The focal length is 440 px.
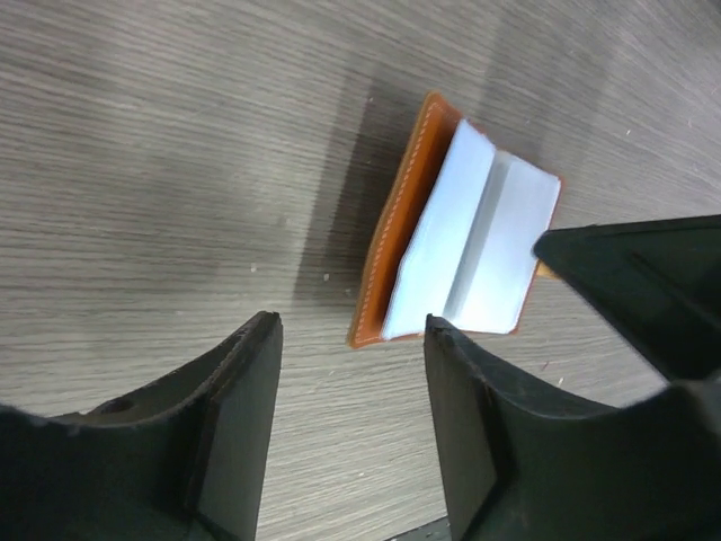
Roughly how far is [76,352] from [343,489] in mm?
159

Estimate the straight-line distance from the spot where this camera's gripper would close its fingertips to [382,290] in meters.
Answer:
0.038

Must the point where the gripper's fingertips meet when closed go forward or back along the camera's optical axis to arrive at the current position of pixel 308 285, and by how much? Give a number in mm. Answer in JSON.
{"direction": "forward", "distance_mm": 44}

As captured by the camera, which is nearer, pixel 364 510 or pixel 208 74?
pixel 208 74

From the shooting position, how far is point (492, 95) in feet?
0.733

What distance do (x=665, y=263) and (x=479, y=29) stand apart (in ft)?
0.437

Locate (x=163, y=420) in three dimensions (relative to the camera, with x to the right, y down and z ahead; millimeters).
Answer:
(-28, 21, 62)

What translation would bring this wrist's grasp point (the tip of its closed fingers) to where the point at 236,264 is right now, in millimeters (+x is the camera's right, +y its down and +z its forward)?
(-45, -22, 23)

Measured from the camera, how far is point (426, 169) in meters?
0.183

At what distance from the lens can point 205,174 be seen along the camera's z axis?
0.513 ft

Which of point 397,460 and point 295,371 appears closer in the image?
point 295,371

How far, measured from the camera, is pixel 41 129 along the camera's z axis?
0.127 meters

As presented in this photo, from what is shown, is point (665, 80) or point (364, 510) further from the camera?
point (665, 80)

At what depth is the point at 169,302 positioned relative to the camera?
16.2 centimetres

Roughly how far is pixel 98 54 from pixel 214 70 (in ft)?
0.112

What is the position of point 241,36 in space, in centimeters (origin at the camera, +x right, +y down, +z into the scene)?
(-4.1, -8.1, 15.0)

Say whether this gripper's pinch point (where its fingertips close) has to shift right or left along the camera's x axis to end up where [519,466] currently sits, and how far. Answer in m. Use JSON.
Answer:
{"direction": "right", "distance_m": 0.027}

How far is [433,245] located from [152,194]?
11.2cm

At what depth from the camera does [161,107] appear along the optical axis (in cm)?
14.2

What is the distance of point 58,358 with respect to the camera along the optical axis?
14.6 cm

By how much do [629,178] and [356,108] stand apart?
0.244 metres

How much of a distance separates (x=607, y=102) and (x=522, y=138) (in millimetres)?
85

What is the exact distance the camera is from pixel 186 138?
149mm

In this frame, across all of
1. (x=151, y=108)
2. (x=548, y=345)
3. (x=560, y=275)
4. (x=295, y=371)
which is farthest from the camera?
(x=548, y=345)

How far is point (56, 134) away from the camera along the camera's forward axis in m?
0.129

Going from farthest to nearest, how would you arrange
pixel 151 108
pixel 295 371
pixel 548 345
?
1. pixel 548 345
2. pixel 295 371
3. pixel 151 108

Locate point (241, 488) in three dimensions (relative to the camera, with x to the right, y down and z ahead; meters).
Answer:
(-0.027, 0.049, 0.099)
